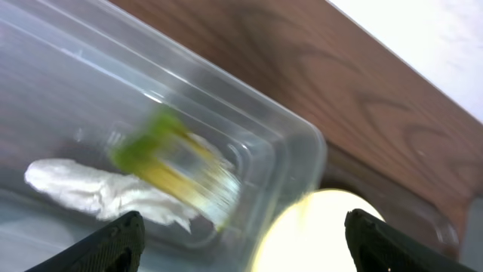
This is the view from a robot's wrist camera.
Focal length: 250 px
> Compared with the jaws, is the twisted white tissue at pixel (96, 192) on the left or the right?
Left, as far as I can tell.
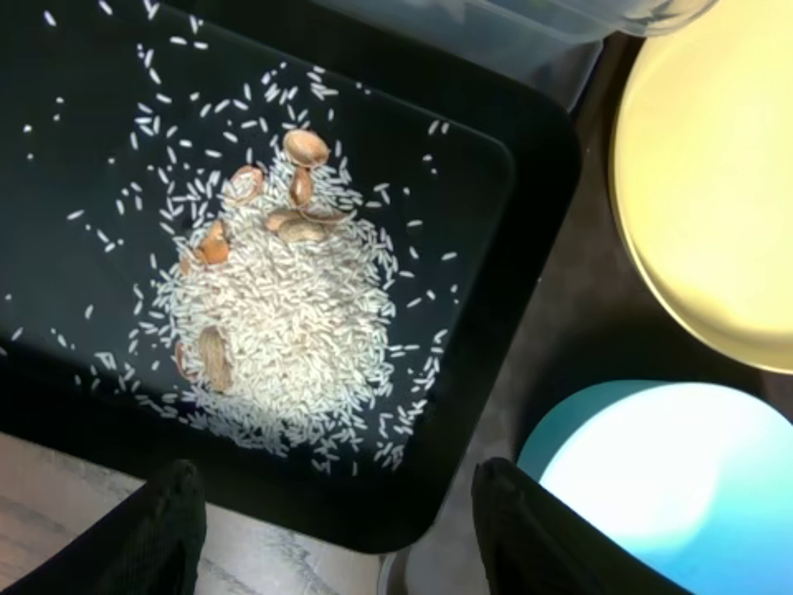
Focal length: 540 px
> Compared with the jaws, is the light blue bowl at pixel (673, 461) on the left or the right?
Right, as far as I can tell.
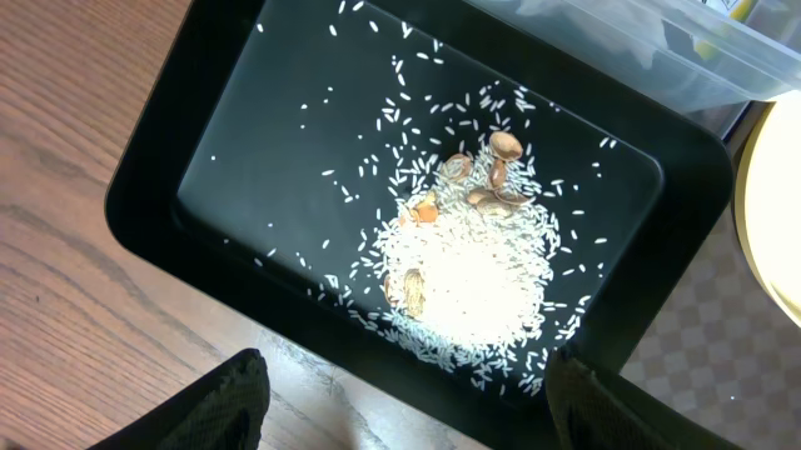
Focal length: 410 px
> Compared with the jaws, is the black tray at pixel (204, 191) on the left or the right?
Left, as far as I can tell.
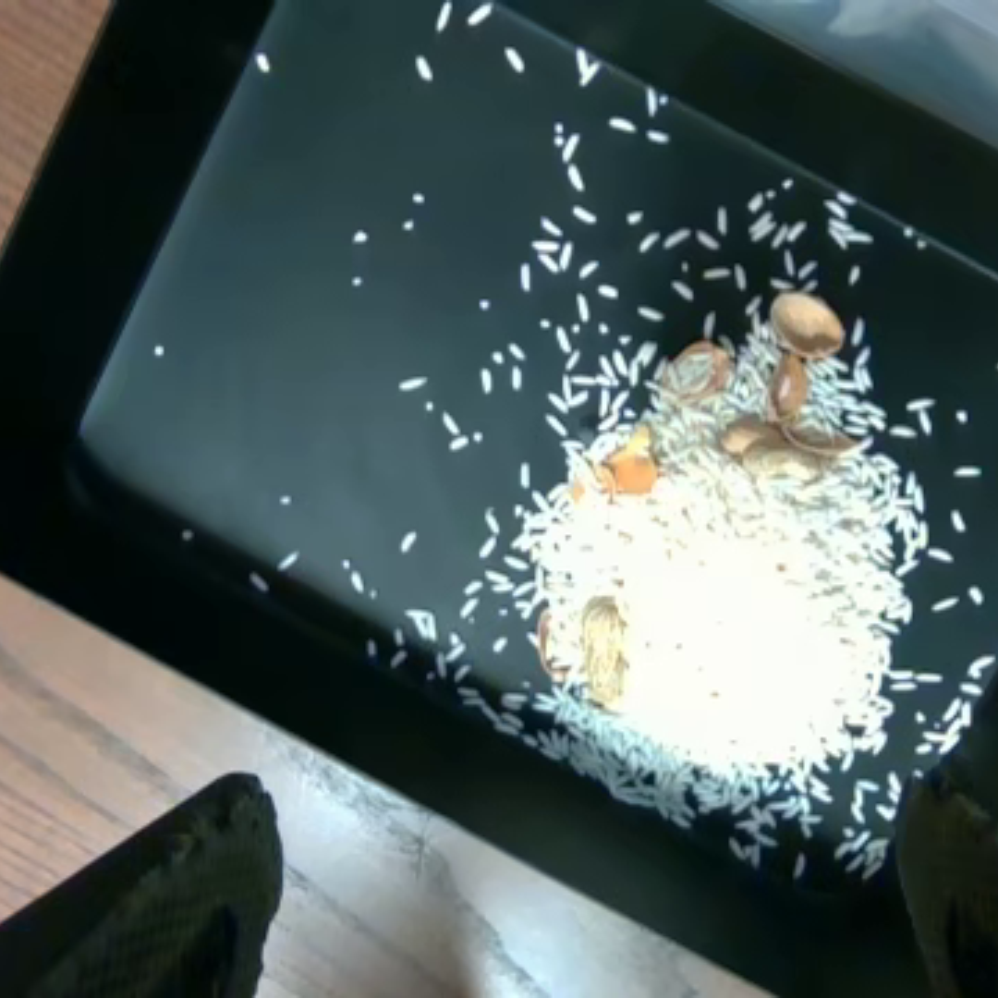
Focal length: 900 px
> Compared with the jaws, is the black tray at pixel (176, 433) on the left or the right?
Left, as far as I can tell.
